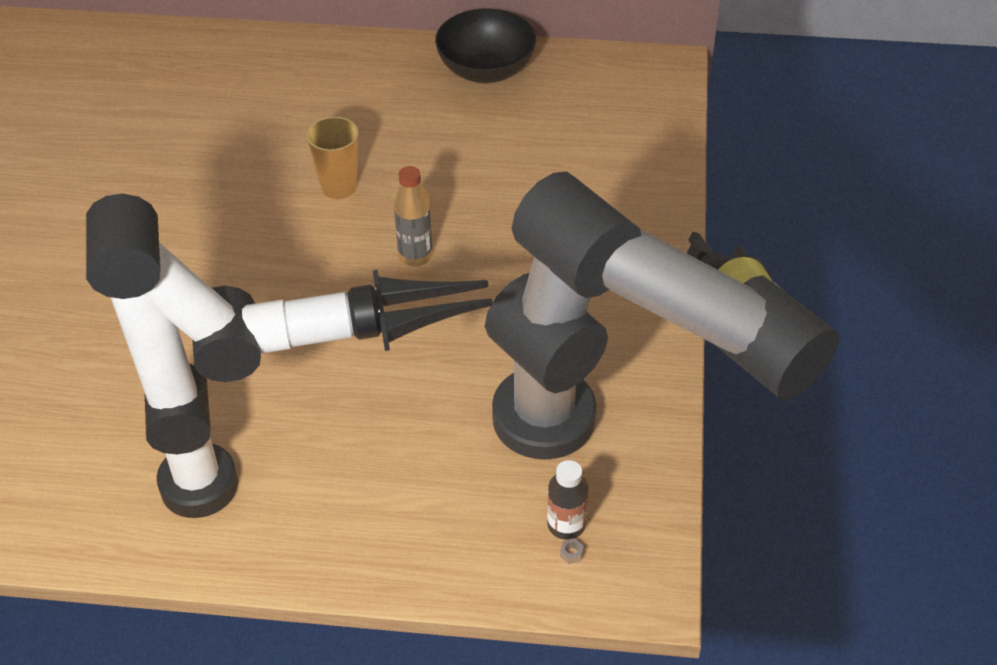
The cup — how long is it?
around 0.12 m

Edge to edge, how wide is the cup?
around 0.06 m

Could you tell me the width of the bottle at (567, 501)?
around 0.05 m

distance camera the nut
around 1.71 m

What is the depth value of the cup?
around 2.05 m

